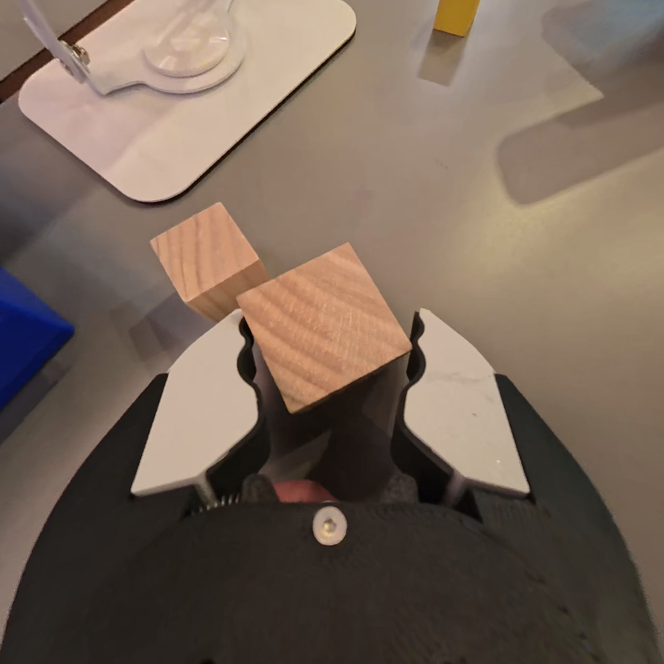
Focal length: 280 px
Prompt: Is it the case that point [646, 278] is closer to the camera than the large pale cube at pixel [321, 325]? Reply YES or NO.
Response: NO

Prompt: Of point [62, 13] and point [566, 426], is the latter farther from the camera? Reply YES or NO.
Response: NO

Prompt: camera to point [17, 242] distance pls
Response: 17.8 centimetres

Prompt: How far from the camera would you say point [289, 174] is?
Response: 18.5 centimetres

